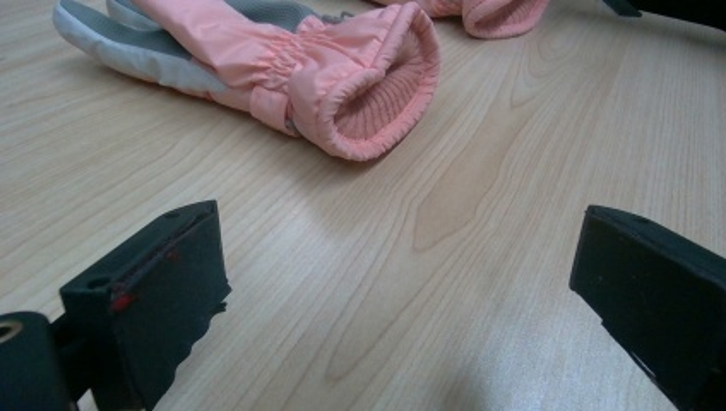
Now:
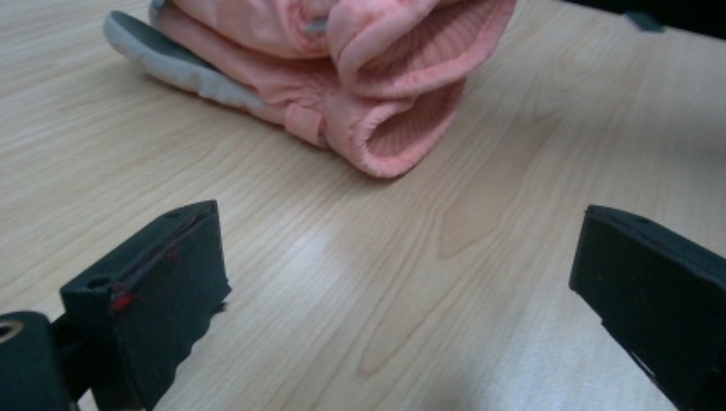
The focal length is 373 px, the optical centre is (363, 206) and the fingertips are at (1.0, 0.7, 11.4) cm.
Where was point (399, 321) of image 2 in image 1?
[370, 320]
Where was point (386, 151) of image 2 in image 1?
[356, 133]
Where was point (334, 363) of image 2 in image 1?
[302, 368]
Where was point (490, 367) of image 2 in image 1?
[466, 365]
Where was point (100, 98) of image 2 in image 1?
[53, 93]
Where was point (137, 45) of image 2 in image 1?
[90, 34]
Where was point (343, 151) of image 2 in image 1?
[310, 133]
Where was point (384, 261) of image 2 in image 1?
[355, 257]
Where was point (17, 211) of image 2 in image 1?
out of view
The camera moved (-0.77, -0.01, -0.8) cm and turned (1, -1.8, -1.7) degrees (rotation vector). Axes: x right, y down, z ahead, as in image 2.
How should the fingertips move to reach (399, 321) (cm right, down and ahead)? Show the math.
Same point in image 1: (370, 320)
Lens distortion: small
Without the rotation = (370, 320) rotated by (-1, 1.8, 1.7) degrees = (378, 328)
Disparity in x = 378 - 399 = -21 px
Pixels from centre = 378 - 363 = 15 px
Depth = (focal length * move right - pixels from centre * move ahead) / disparity = (373 * (-0.77) - 15 * (-0.8)) / (-21) = (-287.21 - (-12)) / (-21) = -275.21 / (-21) = 13.1 cm
Right of the camera = (x - centre x) * depth / focal length = (399 - 363) * 13.1 / 373 = 1.3 cm
Down from the camera = (y - centre y) * depth / focal length = (321 - 206) * 13.1 / 373 = 4.0 cm
From the fingertips = (right, down, depth) - fingertips = (1.3, 4.0, 13.1) - (1.0, 0.7, 11.4) = (0.3, 3.3, 1.7) cm
Is that point where the fingertips would close? no
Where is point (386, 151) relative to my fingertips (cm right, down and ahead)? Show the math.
Same point in image 1: (356, 133)
Lens distortion: small
Without the rotation = (356, 133) rotated by (-1, 1.8, 1.7) degrees = (370, 140)
Disparity in x = 370 - 386 = -16 px
Pixels from centre = 370 - 363 = 7 px
Depth = (focal length * move right - pixels from centre * move ahead) / disparity = (373 * (-0.77) - 7 * (-0.8)) / (-16) = (-287.21 - (-5.6)) / (-16) = -281.61 / (-16) = 17.6 cm
Right of the camera = (x - centre x) * depth / focal length = (386 - 363) * 17.6 / 373 = 1.1 cm
Down from the camera = (y - centre y) * depth / focal length = (151 - 206) * 17.6 / 373 = -2.6 cm
From the fingertips = (right, down, depth) - fingertips = (1.1, -2.6, 17.6) - (1.0, 0.7, 11.4) = (0.1, -3.3, 6.2) cm
Is that point where the fingertips would close? no
